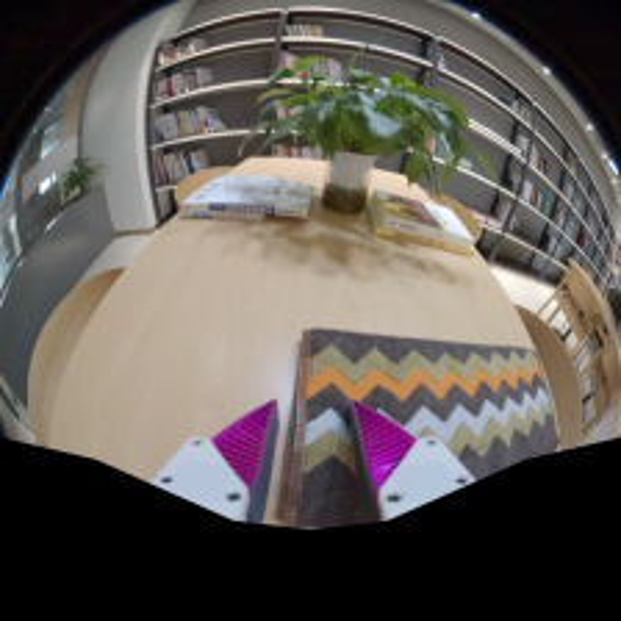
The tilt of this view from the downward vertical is 44 degrees.
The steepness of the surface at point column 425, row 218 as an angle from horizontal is 2 degrees.
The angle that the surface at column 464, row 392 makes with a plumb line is 89 degrees.
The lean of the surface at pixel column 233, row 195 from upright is 89 degrees.
